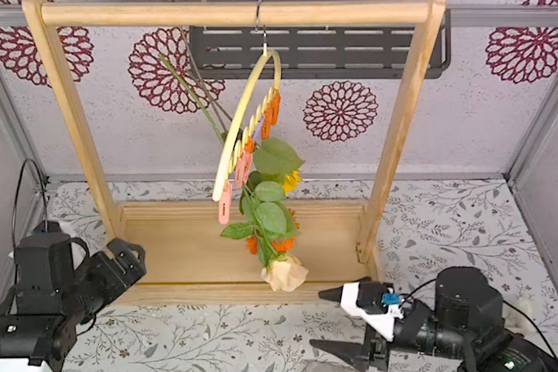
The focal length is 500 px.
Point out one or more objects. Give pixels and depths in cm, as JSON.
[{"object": "orange clothes peg top", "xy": [274, 104], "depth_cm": 95.8}]
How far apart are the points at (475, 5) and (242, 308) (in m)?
0.736
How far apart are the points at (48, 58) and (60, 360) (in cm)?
40.3
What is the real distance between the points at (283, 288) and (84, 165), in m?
0.391
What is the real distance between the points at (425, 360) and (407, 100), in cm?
49.0
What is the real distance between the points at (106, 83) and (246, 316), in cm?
57.7
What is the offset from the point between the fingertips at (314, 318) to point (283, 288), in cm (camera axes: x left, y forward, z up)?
3.4, 14.1, 2.4
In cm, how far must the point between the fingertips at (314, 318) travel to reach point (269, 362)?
28.9
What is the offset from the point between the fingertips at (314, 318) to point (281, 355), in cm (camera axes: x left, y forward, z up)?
3.1, 26.4, -11.9
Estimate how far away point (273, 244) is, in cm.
83.9
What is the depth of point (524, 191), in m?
1.267
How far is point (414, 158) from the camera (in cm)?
125.3
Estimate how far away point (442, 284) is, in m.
0.563
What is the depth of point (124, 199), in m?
1.201
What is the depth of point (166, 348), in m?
0.956
